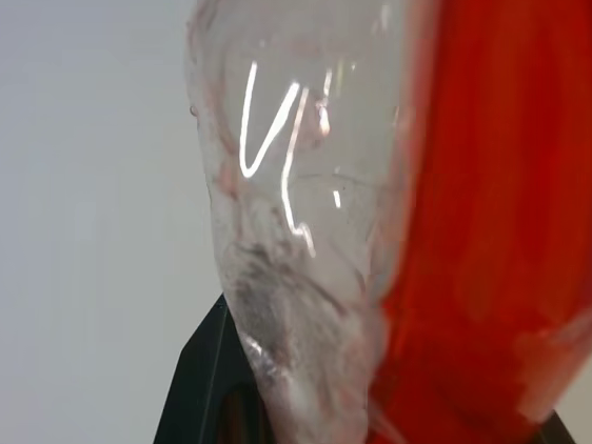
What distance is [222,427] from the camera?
6.2 centimetres

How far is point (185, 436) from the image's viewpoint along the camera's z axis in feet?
0.19

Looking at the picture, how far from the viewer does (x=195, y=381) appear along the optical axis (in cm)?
6.4

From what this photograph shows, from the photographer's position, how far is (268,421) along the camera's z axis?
0.07 meters

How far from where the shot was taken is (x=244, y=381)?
2.64 inches

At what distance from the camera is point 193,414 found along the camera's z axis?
6.0 cm
